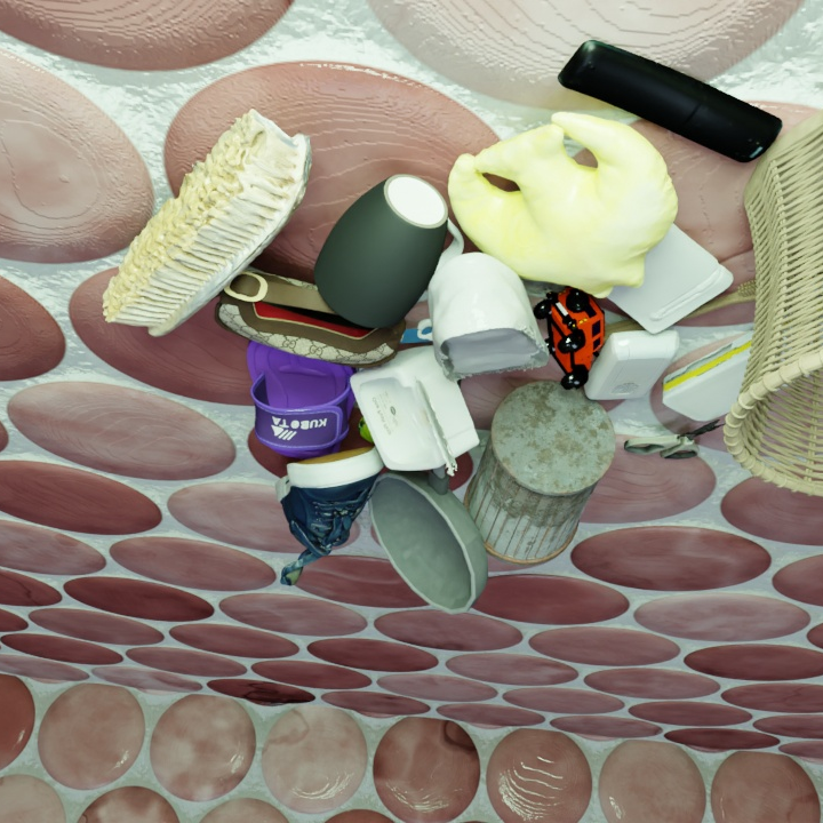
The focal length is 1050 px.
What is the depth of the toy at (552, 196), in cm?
74.9
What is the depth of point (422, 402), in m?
0.907
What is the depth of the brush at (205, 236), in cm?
79.9
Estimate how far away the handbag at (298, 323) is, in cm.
87.2
